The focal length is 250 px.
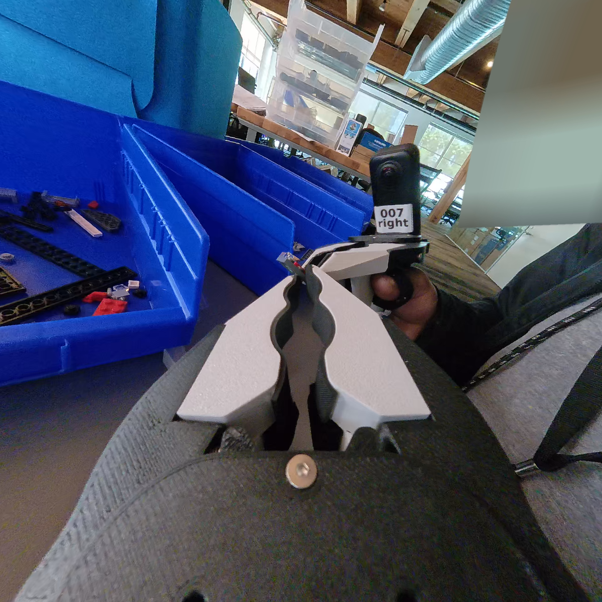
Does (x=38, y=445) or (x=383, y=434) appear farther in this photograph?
(x=38, y=445)

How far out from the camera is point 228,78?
51.2 cm

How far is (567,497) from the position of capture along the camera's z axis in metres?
0.15

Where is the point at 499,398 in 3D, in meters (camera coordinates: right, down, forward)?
(0.174, 0.085, 0.221)

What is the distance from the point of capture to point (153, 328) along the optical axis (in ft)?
0.50

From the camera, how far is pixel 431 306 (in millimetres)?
244

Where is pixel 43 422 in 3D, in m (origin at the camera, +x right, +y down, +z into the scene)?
(-0.140, 0.066, 0.138)

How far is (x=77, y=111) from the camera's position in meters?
0.27

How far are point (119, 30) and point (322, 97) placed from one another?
1.26 meters

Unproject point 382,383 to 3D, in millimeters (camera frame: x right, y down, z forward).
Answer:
(23, 24, 72)

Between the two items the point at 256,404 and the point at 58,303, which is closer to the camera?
the point at 256,404

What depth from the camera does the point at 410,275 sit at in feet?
0.73

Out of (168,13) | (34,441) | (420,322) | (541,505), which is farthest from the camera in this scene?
(168,13)

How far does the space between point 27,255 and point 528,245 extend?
523.4 centimetres

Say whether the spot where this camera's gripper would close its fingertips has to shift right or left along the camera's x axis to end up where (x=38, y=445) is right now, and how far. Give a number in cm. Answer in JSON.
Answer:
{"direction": "left", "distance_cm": 13.5}

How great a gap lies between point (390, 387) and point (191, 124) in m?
0.48

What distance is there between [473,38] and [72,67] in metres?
4.48

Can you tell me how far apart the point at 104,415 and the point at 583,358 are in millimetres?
321

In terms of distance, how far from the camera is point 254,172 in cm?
46.7

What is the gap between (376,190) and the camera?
25.7cm

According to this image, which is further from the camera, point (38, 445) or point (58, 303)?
point (58, 303)

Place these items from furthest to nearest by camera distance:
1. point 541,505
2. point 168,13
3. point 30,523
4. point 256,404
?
point 168,13 > point 541,505 > point 30,523 > point 256,404

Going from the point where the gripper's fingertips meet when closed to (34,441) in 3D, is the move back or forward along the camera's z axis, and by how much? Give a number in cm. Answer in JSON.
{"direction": "back", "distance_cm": 2.2}

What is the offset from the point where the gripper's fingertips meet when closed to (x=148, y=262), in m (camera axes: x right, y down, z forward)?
(-0.137, -0.018, 0.074)

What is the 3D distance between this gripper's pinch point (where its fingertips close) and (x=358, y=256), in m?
0.05

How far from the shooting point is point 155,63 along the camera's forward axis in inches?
12.95

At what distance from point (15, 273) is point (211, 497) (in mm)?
265
